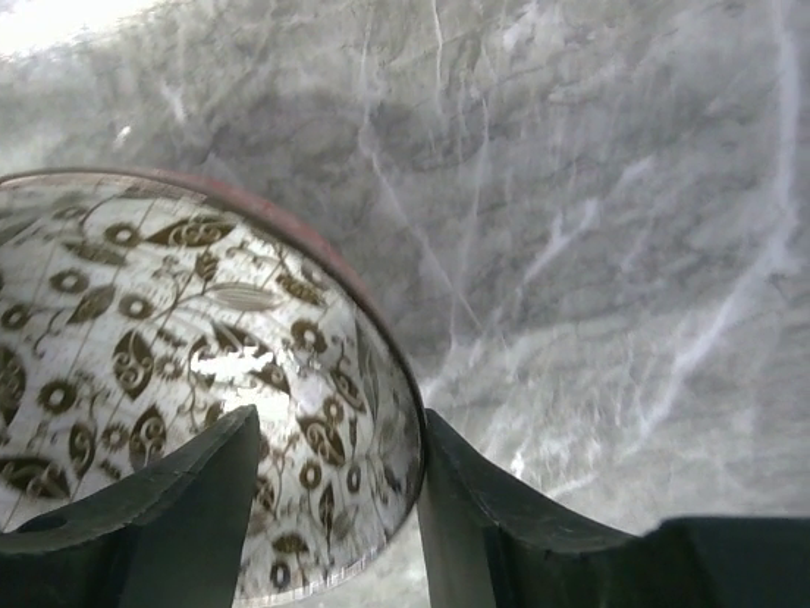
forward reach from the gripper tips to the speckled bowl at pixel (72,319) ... 2.0 centimeters
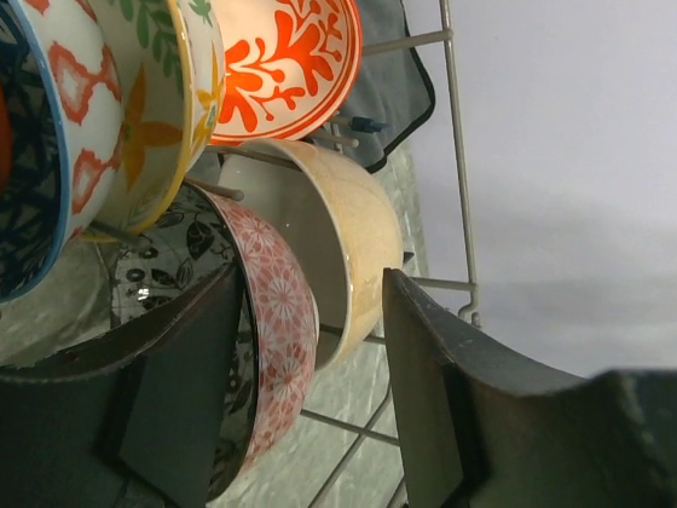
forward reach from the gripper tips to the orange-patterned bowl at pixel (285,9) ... 14.5 centimeters
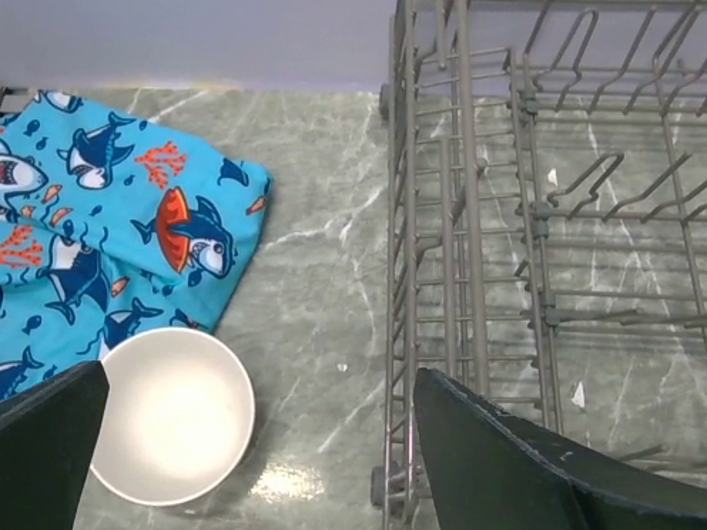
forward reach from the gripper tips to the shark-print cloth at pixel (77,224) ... 24.1 centimeters
